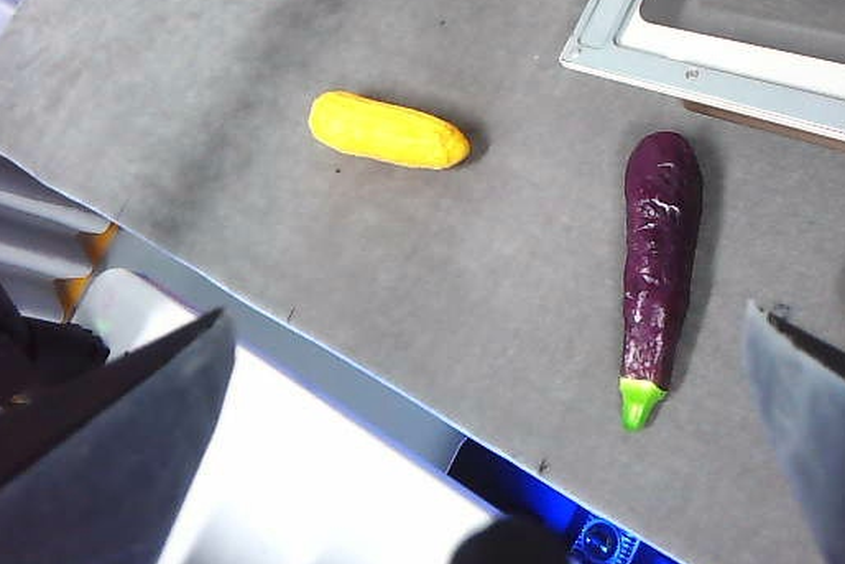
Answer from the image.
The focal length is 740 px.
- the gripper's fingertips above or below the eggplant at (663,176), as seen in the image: below
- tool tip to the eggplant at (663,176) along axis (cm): 28
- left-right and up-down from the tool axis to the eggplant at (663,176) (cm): 9 to the right and 8 down
